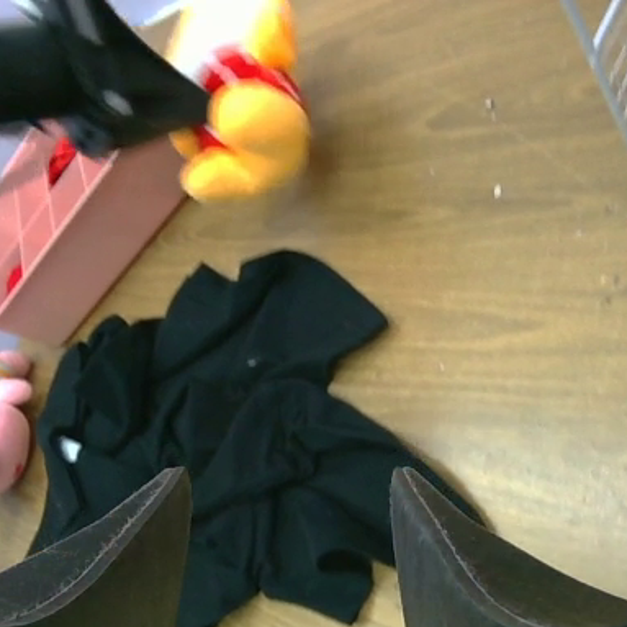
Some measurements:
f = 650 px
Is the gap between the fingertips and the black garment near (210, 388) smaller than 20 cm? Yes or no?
no
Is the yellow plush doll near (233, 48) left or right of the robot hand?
left
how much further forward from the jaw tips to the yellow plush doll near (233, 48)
37.1 cm
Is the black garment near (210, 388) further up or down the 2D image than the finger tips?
up
